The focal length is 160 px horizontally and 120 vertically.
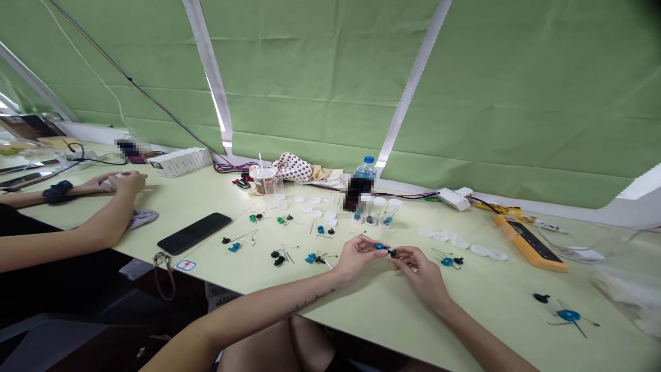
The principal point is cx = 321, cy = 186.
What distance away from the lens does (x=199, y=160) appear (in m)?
0.852

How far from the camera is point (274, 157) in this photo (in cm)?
79.4

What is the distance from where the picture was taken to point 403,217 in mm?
552

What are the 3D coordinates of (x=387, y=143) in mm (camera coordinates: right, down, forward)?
(249, -215, 615)

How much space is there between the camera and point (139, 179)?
59.2 centimetres

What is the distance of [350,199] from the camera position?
20.93 inches

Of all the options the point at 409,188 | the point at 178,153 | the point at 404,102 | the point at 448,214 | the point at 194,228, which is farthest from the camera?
the point at 178,153

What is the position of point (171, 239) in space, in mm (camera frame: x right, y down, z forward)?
(-393, 181, 430)

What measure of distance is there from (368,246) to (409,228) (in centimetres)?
21.0

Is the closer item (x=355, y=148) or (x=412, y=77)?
(x=412, y=77)

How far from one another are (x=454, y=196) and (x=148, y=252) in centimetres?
91.5

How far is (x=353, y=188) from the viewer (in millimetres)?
527

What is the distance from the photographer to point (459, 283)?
351mm

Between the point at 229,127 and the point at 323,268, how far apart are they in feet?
2.994

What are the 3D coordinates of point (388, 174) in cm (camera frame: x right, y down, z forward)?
(27.5, -6.7, 67.5)

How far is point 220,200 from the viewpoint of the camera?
1.978 ft

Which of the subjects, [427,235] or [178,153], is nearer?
[427,235]

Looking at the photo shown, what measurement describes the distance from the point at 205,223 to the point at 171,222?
4.14 inches

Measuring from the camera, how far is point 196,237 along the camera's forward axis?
43.9cm

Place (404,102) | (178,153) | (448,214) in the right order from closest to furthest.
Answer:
(404,102)
(448,214)
(178,153)

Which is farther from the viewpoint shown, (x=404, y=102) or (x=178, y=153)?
(x=178, y=153)

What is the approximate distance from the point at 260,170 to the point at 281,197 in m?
0.156

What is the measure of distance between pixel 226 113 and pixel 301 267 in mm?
900
